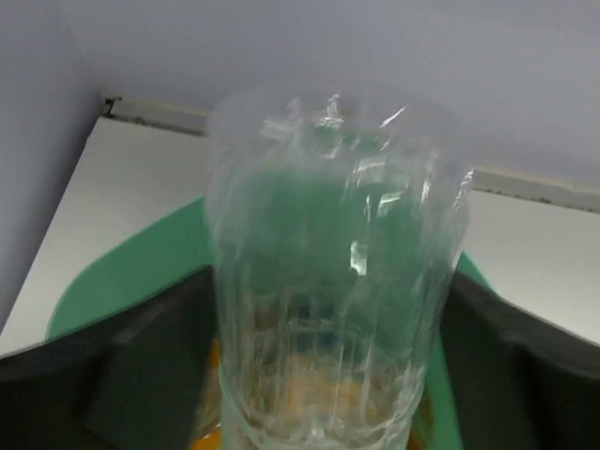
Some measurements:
Distance from the claw tips to the mint-green bin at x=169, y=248 is estimated at 15.0 cm.
